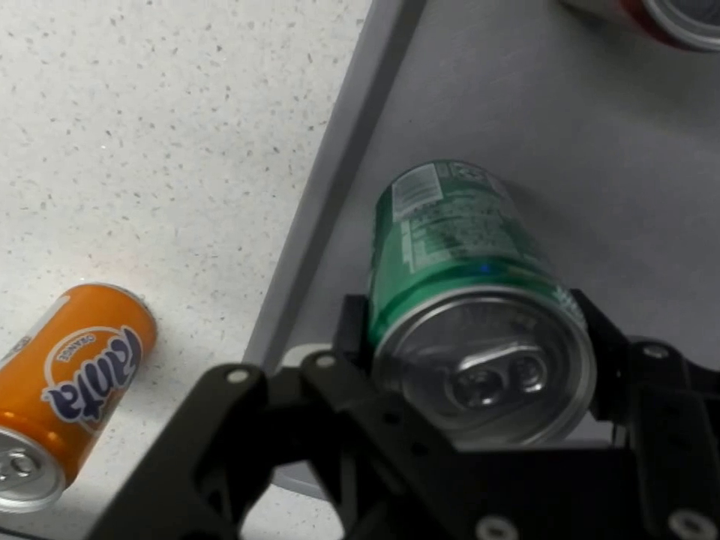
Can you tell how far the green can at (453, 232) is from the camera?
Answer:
15.3 cm
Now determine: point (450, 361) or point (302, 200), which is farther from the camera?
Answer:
point (302, 200)
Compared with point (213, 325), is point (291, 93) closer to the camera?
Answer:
yes
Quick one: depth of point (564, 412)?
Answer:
13.9 cm
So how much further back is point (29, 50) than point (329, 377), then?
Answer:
12.3 cm
